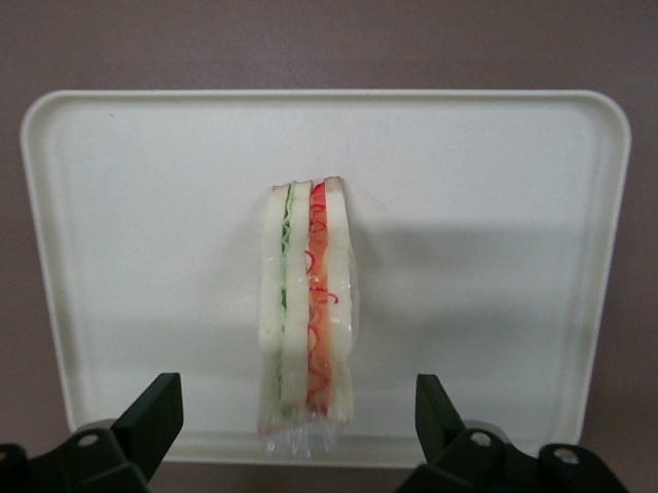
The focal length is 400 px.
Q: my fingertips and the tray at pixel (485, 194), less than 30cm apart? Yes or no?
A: Yes
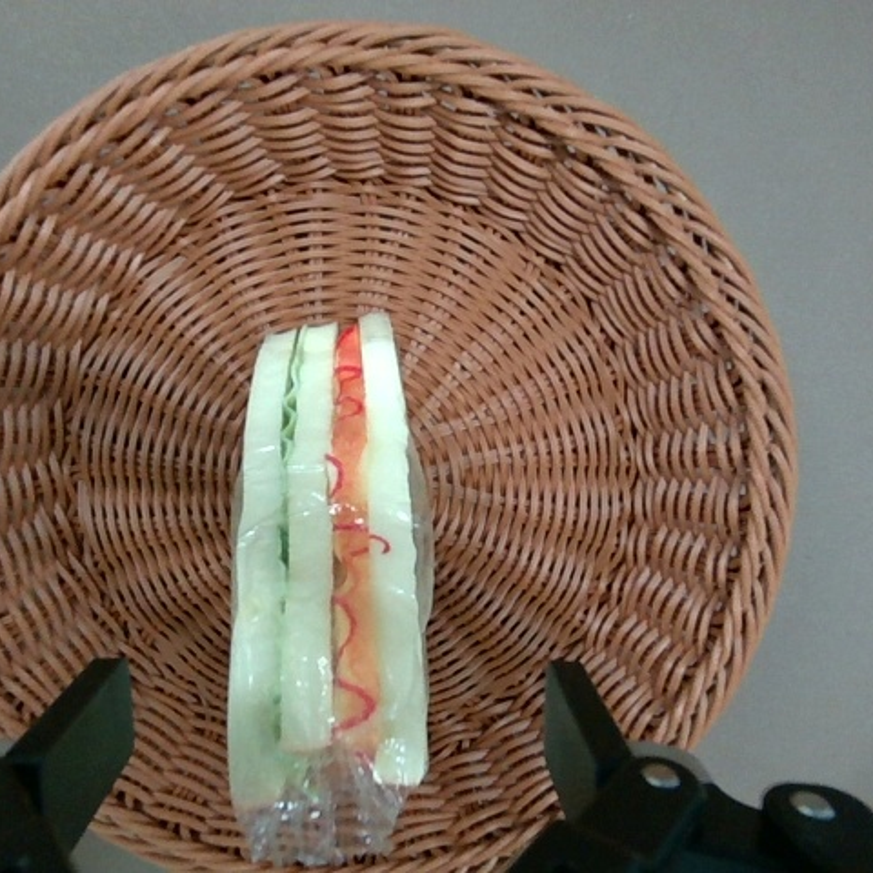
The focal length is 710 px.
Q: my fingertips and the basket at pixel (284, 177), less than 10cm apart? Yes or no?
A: No
